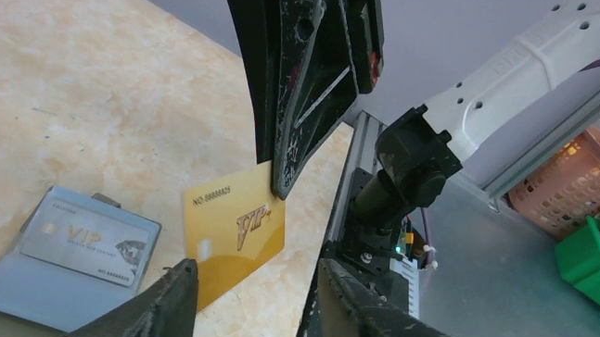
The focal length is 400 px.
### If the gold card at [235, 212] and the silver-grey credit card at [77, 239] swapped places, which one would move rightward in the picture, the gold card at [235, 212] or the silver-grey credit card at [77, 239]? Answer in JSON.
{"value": "the silver-grey credit card"}

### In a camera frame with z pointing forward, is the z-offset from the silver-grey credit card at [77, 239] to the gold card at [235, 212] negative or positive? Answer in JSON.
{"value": "negative"}

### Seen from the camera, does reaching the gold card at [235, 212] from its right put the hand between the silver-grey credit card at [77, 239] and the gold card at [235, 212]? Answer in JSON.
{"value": "no"}

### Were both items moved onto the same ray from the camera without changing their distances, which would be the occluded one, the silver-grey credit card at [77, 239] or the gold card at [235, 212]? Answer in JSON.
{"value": "the silver-grey credit card"}

